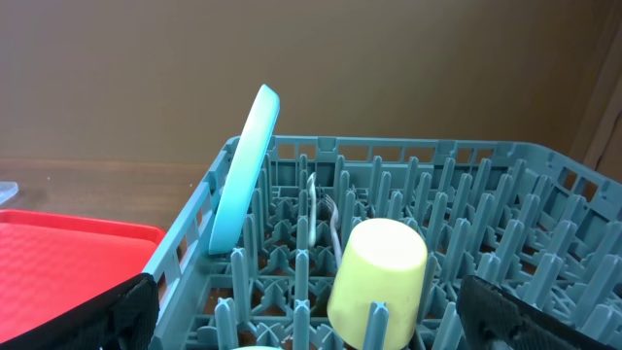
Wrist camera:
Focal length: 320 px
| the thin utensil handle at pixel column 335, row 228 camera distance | 0.384 meters |
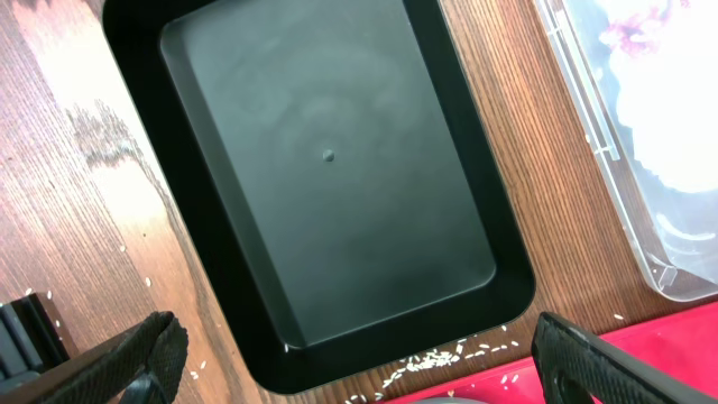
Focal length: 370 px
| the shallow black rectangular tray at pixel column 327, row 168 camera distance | 0.257 meters |
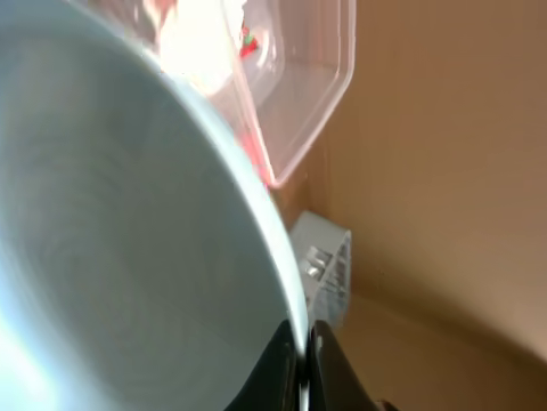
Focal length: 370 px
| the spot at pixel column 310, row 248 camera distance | 0.688 meters |
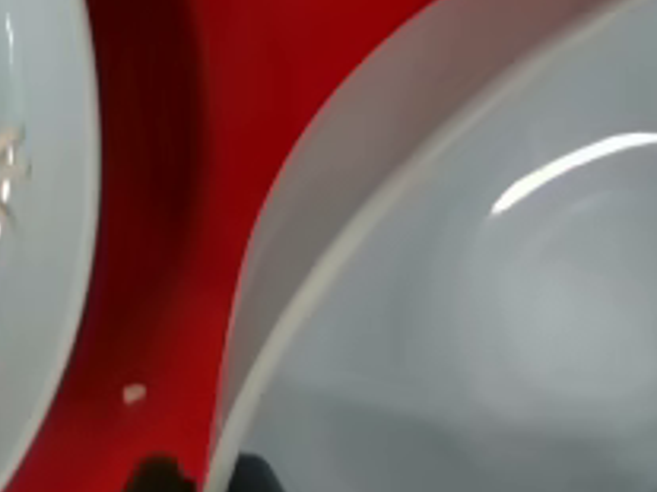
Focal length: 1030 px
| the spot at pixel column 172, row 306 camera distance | 0.145 meters |
